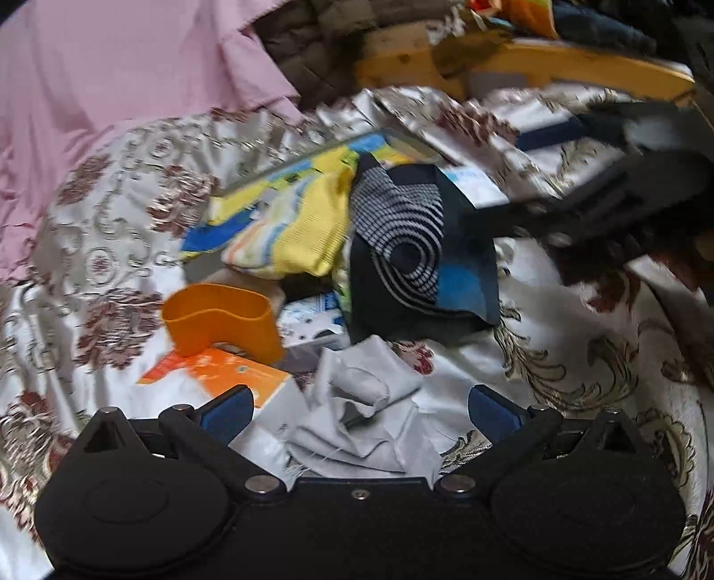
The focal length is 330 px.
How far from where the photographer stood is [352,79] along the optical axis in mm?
698

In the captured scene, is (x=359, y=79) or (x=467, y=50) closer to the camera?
(x=467, y=50)

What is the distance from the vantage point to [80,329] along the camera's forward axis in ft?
1.12

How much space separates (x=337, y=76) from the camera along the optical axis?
2.244 ft

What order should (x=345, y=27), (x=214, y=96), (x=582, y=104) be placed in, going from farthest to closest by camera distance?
(x=214, y=96) → (x=345, y=27) → (x=582, y=104)

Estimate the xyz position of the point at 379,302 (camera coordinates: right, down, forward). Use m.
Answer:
(0.013, -0.004, 0.230)

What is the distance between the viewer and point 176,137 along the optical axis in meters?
0.56

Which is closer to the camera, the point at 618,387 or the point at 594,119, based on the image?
the point at 594,119

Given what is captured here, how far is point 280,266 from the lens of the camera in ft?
0.81

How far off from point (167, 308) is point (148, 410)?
8.9 centimetres

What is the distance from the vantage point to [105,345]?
0.996 feet

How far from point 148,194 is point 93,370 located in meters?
0.37

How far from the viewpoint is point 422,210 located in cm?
20.1

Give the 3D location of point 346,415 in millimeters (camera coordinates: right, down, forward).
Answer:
(-8, 56, 170)

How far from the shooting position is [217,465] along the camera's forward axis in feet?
0.21

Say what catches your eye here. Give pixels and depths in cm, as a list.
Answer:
- crumpled grey cloth [361,427]: 18.4 cm
- orange cup [222,320]: 20.2 cm
- yellow striped cloth [295,235]: 24.9 cm
- patterned satin bedspread [580,366]: 19.1 cm

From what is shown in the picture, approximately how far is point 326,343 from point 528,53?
0.55m

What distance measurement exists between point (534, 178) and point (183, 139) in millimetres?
639
